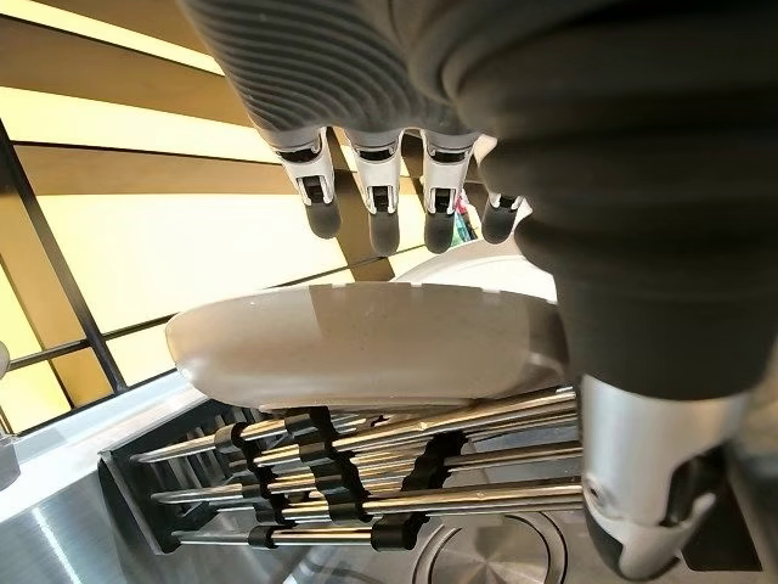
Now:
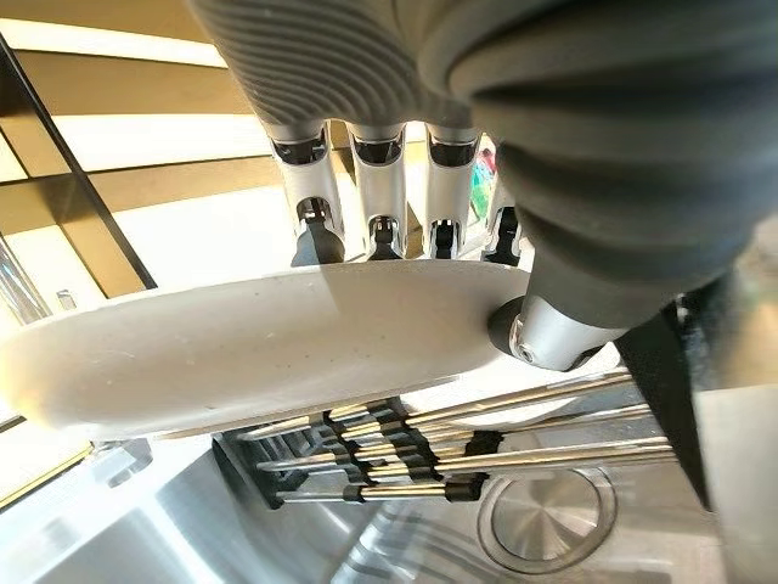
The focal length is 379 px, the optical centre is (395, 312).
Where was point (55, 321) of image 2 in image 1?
out of view
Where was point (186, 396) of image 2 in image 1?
out of view
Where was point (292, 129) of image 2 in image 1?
on the gripper
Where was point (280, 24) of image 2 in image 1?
on the gripper
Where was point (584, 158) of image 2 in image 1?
on the gripper
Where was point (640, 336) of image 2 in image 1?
hidden
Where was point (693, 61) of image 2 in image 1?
on the gripper
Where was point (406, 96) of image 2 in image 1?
on the gripper
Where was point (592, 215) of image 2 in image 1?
on the gripper
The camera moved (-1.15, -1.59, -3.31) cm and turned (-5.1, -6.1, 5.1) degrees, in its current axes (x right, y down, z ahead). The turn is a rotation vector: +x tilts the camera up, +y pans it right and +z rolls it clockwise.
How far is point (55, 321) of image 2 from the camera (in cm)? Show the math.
Match in image 1: out of view, so can't triangulate
Estimated depth ~ 9.2 cm
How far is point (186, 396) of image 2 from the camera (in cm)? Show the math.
Match in image 1: out of view, so can't triangulate
Estimated depth ~ 9.6 cm
